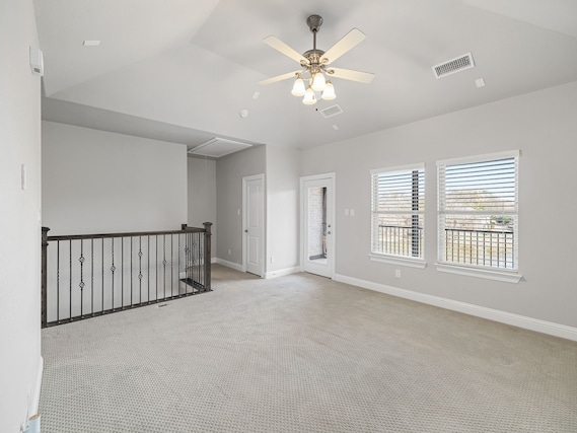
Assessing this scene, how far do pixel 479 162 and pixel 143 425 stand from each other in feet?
14.4

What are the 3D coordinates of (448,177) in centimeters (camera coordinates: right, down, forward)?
(225, -54, 406)

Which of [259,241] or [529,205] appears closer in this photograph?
[529,205]

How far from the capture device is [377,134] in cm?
490

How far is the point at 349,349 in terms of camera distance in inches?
115

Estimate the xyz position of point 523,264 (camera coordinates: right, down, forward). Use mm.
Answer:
(2790, 565, 3393)

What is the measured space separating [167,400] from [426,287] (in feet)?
11.9

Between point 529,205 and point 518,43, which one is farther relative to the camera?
point 529,205

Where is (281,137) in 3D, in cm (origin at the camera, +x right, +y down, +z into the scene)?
(-13, -153, 574)

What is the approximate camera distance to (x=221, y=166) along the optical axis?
7.47 meters

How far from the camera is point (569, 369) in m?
2.49

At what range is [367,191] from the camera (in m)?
5.08

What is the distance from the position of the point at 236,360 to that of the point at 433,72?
380 centimetres

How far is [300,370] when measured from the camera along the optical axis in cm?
254

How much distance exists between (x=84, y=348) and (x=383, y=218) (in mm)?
4285

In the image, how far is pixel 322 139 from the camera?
5.68 meters

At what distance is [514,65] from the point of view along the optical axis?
9.97ft

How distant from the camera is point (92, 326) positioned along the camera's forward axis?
3.56 meters

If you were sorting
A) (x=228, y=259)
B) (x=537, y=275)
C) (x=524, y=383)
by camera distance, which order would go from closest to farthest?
(x=524, y=383), (x=537, y=275), (x=228, y=259)

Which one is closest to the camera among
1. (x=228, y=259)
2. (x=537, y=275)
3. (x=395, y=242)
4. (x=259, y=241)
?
(x=537, y=275)

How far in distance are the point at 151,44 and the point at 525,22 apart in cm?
364

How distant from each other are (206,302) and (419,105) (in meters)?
4.13

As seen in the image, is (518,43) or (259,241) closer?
(518,43)
